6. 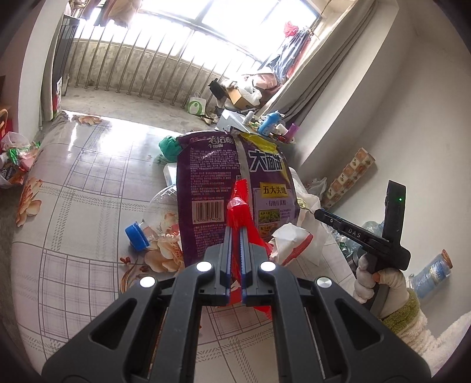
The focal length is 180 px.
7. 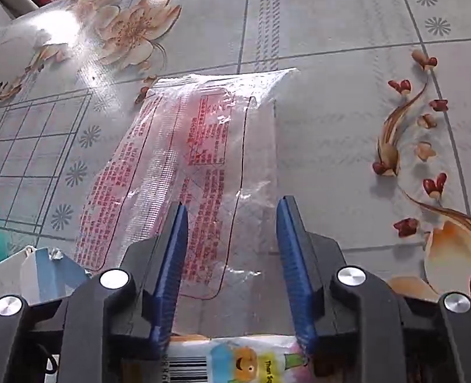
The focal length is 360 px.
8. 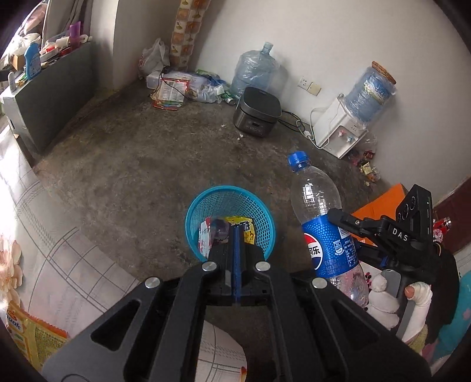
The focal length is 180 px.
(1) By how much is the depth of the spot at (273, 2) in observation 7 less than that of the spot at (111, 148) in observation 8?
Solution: 1.6 feet
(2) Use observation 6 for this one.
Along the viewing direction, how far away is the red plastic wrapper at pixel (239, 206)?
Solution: 0.4 feet
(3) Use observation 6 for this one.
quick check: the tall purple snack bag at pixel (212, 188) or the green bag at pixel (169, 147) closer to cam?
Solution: The tall purple snack bag
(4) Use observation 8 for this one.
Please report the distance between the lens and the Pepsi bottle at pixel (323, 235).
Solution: 0.6 feet
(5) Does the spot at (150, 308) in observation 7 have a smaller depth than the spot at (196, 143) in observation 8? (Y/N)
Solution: Y
